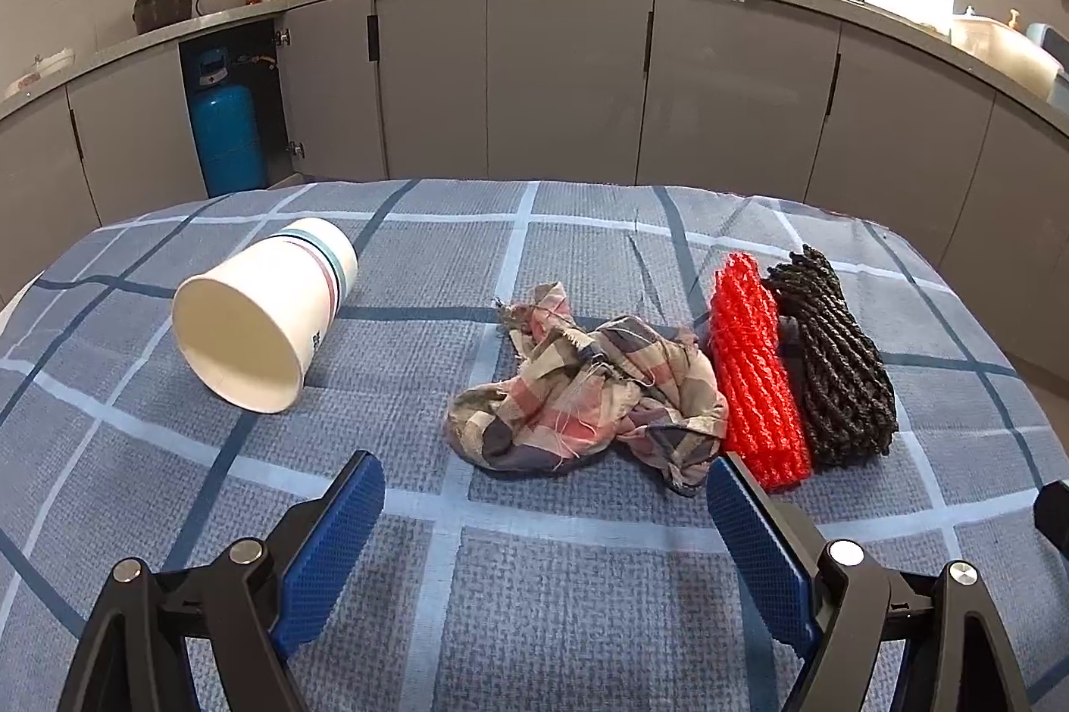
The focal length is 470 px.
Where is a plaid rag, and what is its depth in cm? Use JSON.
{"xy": [582, 391], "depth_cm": 16.3}
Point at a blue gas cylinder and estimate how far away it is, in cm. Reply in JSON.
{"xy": [220, 107], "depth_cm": 118.0}
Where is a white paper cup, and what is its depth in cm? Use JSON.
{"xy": [249, 323], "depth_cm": 15.7}
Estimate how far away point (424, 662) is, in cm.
10.8
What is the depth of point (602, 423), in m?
0.16
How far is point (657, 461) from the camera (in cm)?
15.7
